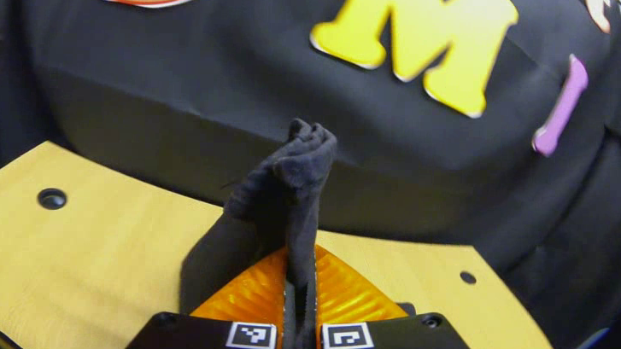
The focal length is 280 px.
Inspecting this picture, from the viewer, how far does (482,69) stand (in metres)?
0.390

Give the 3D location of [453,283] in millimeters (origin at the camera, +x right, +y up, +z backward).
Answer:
(310, -285, -503)

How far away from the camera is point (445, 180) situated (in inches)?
20.06

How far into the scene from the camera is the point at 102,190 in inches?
14.40

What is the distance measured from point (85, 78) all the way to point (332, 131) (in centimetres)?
43.3

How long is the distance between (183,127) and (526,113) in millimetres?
686

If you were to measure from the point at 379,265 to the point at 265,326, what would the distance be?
478 mm

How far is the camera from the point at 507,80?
15.98 inches

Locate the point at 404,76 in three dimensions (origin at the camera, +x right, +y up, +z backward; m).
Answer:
(0.151, 0.173, -0.389)

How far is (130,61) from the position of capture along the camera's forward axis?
319mm

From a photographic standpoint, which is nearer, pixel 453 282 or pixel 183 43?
pixel 183 43

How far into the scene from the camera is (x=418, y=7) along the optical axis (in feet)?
1.087

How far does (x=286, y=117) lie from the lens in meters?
0.398

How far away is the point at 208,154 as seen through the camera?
1.365 ft

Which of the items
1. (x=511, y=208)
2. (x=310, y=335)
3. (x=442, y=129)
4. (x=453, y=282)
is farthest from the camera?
(x=511, y=208)

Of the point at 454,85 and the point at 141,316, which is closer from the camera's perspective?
the point at 141,316

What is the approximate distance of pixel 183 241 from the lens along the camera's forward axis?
1.201 ft

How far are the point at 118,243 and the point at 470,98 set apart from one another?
2.050 ft

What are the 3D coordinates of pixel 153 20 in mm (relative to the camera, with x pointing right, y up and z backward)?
(-237, 252, -295)

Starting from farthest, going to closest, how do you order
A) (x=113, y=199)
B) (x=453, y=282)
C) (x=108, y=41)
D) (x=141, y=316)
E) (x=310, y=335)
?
(x=453, y=282) → (x=113, y=199) → (x=108, y=41) → (x=141, y=316) → (x=310, y=335)

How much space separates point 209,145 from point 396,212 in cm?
38.9

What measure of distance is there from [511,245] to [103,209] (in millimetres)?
1137

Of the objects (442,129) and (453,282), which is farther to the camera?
(453,282)
